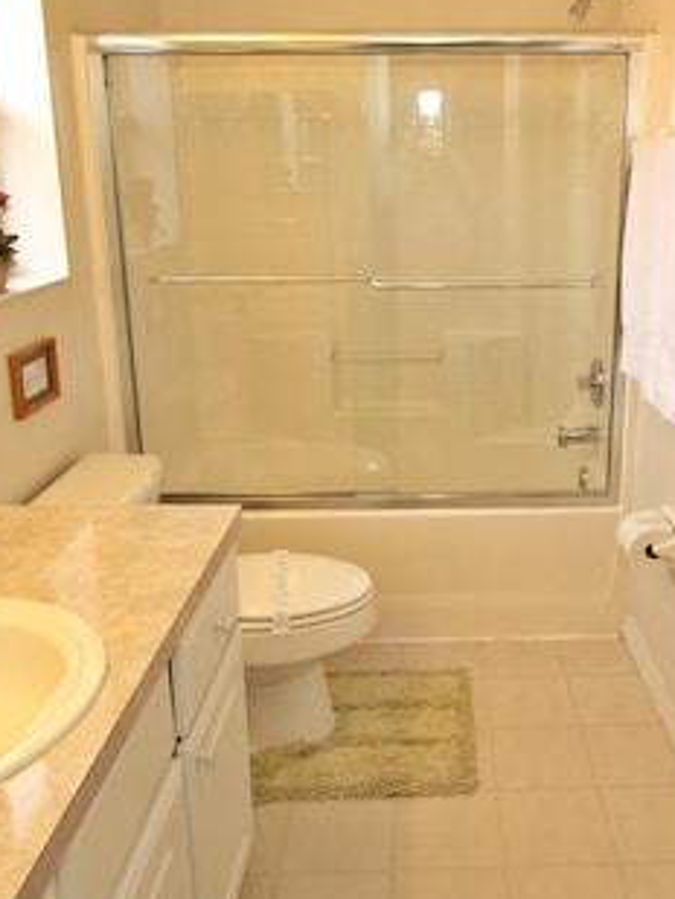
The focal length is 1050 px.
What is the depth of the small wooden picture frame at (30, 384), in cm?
238.3
